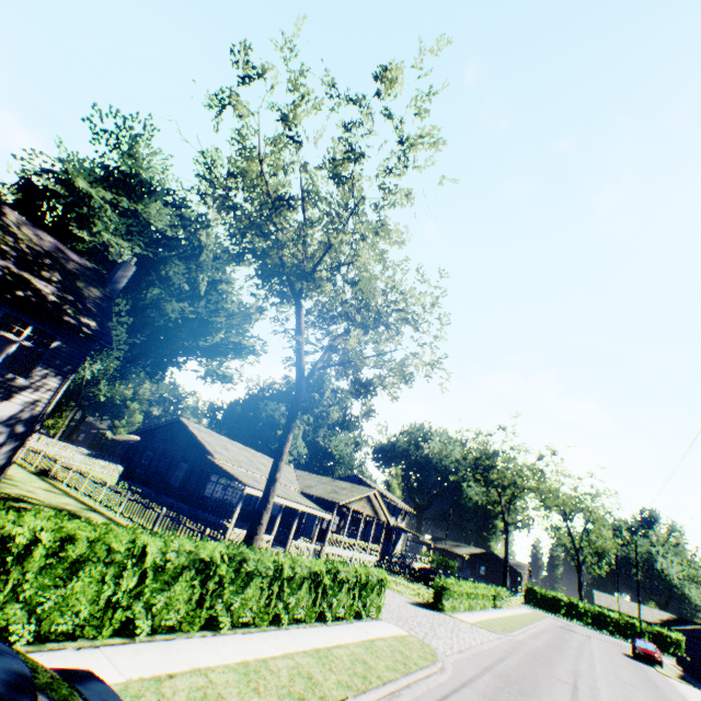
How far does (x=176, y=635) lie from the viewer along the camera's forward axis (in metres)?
7.49

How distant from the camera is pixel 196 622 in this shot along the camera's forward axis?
8.49 m

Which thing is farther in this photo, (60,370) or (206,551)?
(60,370)

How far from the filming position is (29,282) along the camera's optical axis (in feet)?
45.1

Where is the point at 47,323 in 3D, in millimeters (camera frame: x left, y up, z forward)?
(11813, 1047, 13672)

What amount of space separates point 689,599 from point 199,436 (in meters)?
109

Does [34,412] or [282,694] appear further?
[34,412]

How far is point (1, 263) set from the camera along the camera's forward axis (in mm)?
13234

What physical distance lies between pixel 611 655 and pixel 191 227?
62.8 metres

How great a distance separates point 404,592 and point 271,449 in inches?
1380

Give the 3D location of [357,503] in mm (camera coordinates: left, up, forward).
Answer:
(-656, -14073, 32281)

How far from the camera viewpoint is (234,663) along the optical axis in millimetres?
7156

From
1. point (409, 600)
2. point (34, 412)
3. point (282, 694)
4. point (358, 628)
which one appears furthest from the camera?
point (409, 600)

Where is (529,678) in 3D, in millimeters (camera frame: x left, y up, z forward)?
(-6989, -12803, 13680)

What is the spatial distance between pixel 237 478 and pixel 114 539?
54.9 ft

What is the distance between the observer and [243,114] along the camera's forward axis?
15562 mm

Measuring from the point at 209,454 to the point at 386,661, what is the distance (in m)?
18.4

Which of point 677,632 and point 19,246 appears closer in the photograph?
point 19,246

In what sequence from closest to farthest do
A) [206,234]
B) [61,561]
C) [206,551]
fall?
[61,561] → [206,551] → [206,234]

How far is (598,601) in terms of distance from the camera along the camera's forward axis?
215ft

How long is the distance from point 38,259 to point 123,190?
2666 cm

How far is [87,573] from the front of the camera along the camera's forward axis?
615cm

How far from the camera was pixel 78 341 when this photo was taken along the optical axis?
47.6 ft
